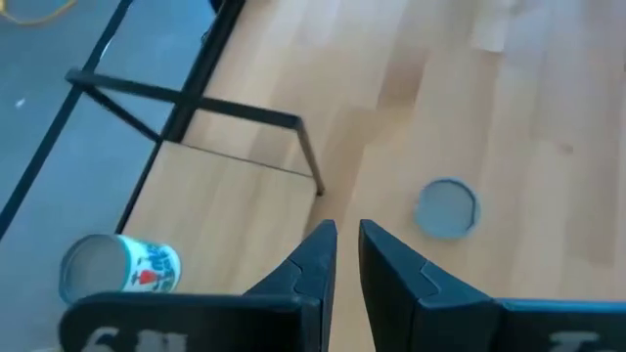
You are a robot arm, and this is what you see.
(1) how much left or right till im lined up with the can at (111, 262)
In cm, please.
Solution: I'd say 18.0 cm left.
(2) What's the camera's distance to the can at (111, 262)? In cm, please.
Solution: 26.1 cm, roughly.
